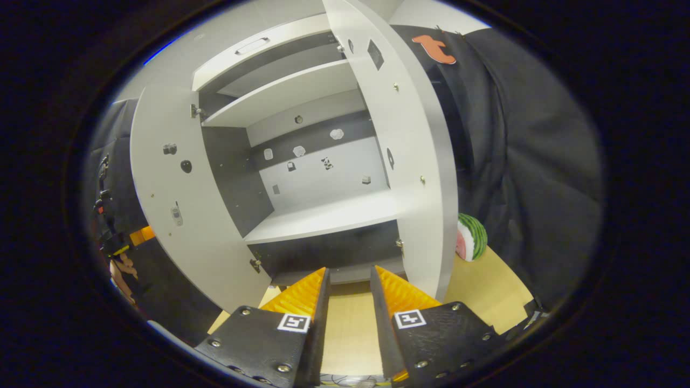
### what depth is the point at [368, 328] at
about 405 mm

### Of the point at [439, 188] and the point at [446, 285], which lies nearer to the camera?
the point at [439, 188]

### camera to the point at [452, 163] distance pls
about 110 mm

### Estimate how far from the lens the point at [227, 268] is.
about 368 mm

### quick check: the point at [489, 173] or the point at [384, 108] closer to cam?
the point at [384, 108]

### what is distance between the point at [446, 285] and the point at [439, 188]
about 144 mm

### The point at [384, 108] to the point at [452, 163], how far?
about 141 mm

### how far is the point at [489, 173] from the point at [227, 268] in real life
about 1173 mm

